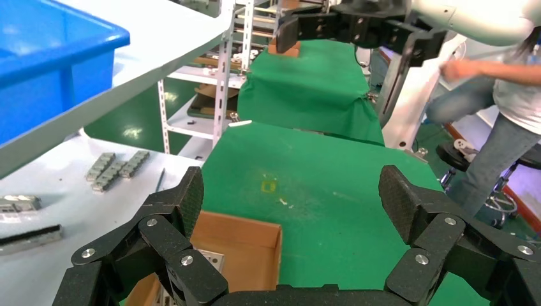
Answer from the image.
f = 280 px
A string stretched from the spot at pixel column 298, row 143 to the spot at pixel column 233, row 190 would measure 27.8 cm.
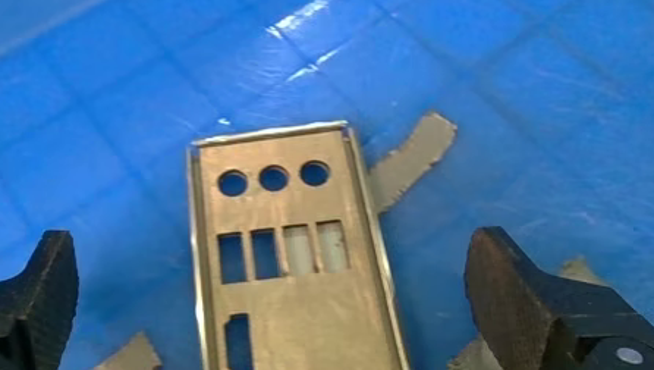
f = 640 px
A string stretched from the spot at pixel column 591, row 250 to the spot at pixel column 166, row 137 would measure 13.5 cm.
